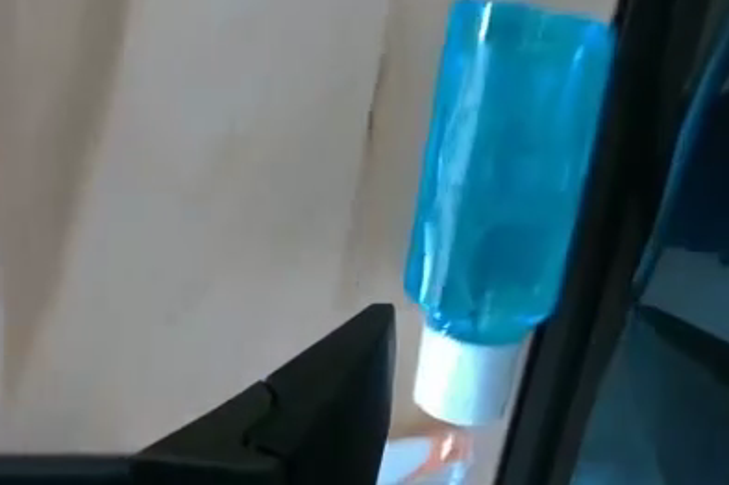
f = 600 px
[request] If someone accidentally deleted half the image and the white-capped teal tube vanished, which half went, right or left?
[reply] right
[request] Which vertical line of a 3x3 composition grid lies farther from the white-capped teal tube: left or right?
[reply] left
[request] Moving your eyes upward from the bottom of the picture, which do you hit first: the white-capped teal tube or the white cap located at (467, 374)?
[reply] the white cap
